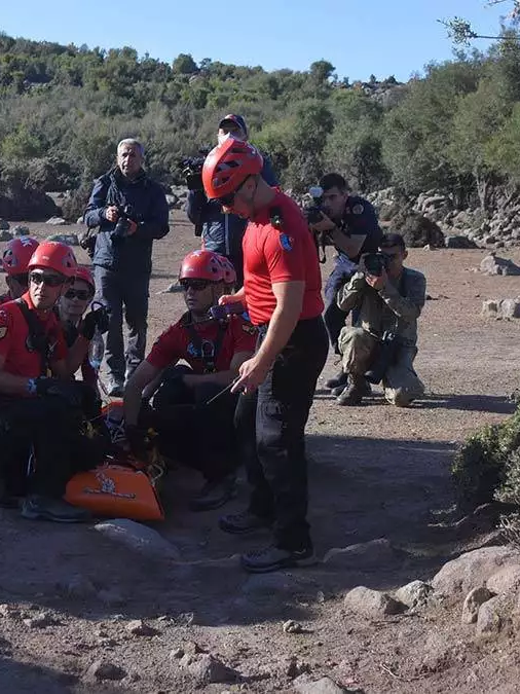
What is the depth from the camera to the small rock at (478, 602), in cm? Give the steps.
Opposite edges: (486, 587), (462, 621)
Actual span across the view ≈ 14.9 cm
Apparent span = √((486 − 462)² + (621 − 587)²) = 42 px
Focal length ≈ 1250 px
Depth = focal length × actual span ÷ apparent span = 1250 × 14.9 ÷ 42 = 443.5 cm
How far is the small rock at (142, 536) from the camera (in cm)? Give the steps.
Opposite edges: (104, 520), (177, 558)
Actual span across the view ≈ 36.0 cm
Apparent span = √((177 − 104)² + (558 − 520)²) = 82 px
Depth = focal length × actual span ÷ apparent span = 1250 × 36.0 ÷ 82 = 548.8 cm
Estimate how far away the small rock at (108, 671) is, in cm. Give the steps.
Opposite edges: (86, 672), (126, 672)
Actual span across the view ≈ 13.3 cm
Apparent span = 126 − 86 = 40 px
Depth = focal length × actual span ÷ apparent span = 1250 × 13.3 ÷ 40 = 415.6 cm
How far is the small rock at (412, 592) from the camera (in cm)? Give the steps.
Opposite edges: (397, 600), (430, 585)
Actual span across the view ≈ 13.7 cm
Apparent span = √((430 − 397)² + (600 − 585)²) = 36 px
Depth = focal length × actual span ÷ apparent span = 1250 × 13.7 ÷ 36 = 475.7 cm
